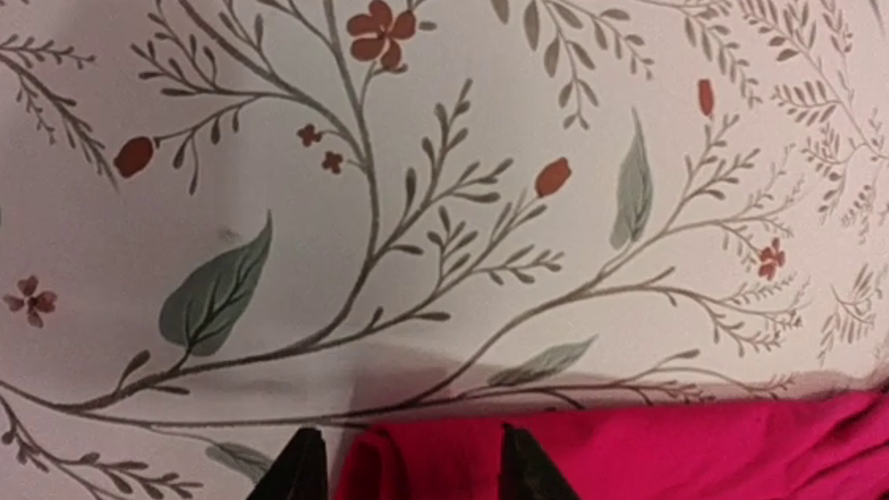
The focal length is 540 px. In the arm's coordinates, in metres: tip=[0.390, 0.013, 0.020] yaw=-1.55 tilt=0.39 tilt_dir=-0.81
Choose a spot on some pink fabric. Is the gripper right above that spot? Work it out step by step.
Pink fabric: pixel (734, 483)
Going straight down, the gripper lands at: (387, 395)
Gap right in the image ≈ 0.118 m
Gap up in the image ≈ -0.064 m
Image right, in the arm's axes = (cos(yaw), sin(yaw)) = (cos(-1.55), sin(-1.55)) = (0.021, -1.000)
Image up, in the arm's axes = (-sin(yaw), cos(yaw)) = (1.000, 0.021)
Move = gap right × image right + gap up × image up = 0.118 × (0.021, -1.000) + (-0.064) × (1.000, 0.021) = (-0.062, -0.119) m
Target = tip + move = (0.390, 0.013) + (-0.062, -0.119) = (0.328, -0.106) m
Distance to move = √((-0.062)² + (-0.119)²) = 0.134 m
Lined up (within 0.02 m)? 0.134 ≥ 0.02, so no
